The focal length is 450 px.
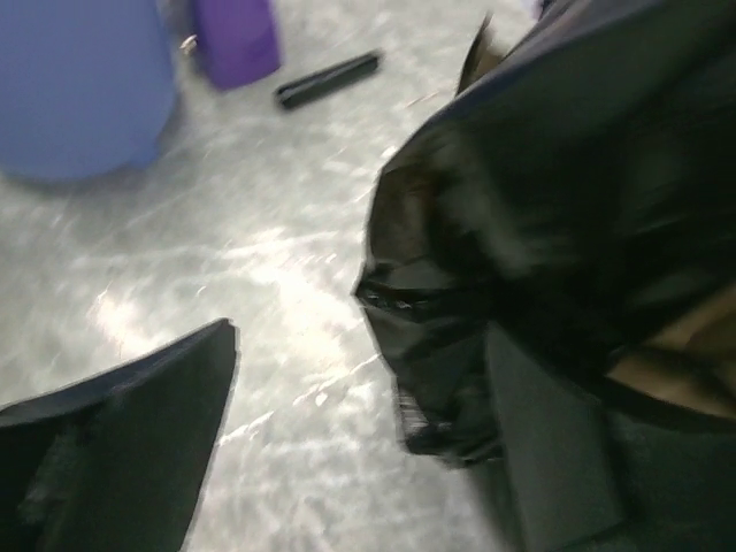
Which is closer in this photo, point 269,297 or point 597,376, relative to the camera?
point 597,376

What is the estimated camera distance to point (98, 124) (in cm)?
35.2

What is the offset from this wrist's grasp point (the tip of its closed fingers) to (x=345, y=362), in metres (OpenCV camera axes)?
(-0.022, 0.059, 0.246)

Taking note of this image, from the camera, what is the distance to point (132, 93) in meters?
0.357

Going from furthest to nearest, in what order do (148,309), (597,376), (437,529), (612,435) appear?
(148,309) > (437,529) > (597,376) > (612,435)

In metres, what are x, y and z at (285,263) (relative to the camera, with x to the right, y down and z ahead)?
(-0.084, -0.009, 0.419)

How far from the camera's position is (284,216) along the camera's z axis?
0.434 meters

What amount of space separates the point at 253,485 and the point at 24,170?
12.64 inches

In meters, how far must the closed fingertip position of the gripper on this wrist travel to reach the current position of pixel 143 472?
0.075

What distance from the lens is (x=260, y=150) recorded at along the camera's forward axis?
1.495 ft

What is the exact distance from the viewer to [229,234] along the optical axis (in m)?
0.421

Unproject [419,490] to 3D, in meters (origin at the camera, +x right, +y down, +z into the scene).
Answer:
(0.035, 0.177, 0.368)

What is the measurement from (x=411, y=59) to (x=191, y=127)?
0.849ft

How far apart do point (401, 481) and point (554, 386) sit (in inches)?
12.35

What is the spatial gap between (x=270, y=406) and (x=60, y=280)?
0.213 metres

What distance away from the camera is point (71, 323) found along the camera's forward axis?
1.232 ft

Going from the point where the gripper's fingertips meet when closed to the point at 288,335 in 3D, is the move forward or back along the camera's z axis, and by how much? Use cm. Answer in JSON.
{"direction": "forward", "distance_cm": 24.7}

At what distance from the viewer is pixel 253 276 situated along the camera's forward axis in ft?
1.346

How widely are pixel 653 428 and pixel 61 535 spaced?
0.301 ft

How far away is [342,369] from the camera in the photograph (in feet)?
1.288

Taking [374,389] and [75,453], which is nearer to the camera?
[75,453]

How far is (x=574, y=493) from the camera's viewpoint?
0.272 ft

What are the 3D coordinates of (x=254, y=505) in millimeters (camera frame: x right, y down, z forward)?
(-95, 180, 348)

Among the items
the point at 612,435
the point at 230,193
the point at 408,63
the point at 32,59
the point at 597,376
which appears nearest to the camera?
the point at 612,435

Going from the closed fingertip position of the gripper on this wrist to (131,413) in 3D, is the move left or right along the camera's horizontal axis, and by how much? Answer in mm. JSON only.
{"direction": "left", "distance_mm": 42}

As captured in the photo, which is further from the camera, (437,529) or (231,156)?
(231,156)

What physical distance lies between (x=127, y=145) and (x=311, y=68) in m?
0.216
